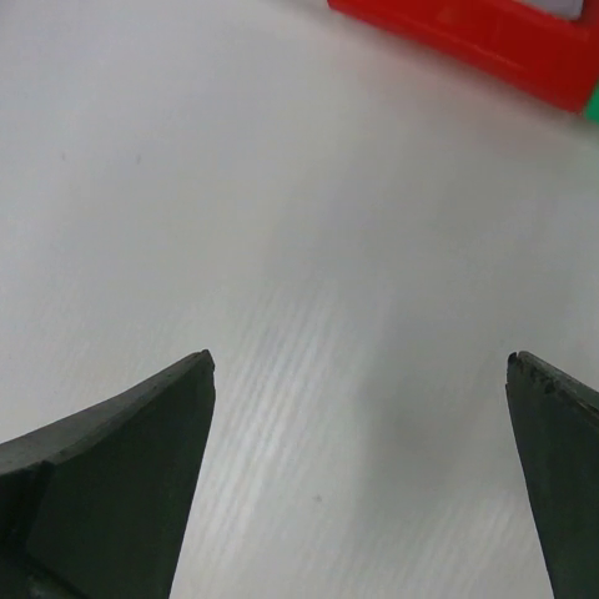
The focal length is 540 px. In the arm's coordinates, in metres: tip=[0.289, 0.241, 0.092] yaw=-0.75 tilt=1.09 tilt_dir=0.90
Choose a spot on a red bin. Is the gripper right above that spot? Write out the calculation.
Red bin: pixel (544, 53)
Spot straight below the gripper: (391, 378)
Error right in the picture ≈ 0.066 m
Error up in the picture ≈ 0.120 m
Picture right, in the arm's axes = (cos(yaw), sin(yaw)) = (cos(-0.75), sin(-0.75)) = (0.732, -0.682)
Picture up, in the arm's axes = (-sin(yaw), cos(yaw)) = (0.682, 0.732)
Move = error right · picture right + error up · picture up = 0.066 · (0.732, -0.682) + 0.120 · (0.682, 0.732) = (0.130, 0.043) m
Target = tip + move = (0.289, 0.241) + (0.130, 0.043) = (0.419, 0.284) m
Distance to move = √(0.130² + 0.043²) = 0.137 m
Lined up (within 0.02 m)? 0.137 ≥ 0.02, so no
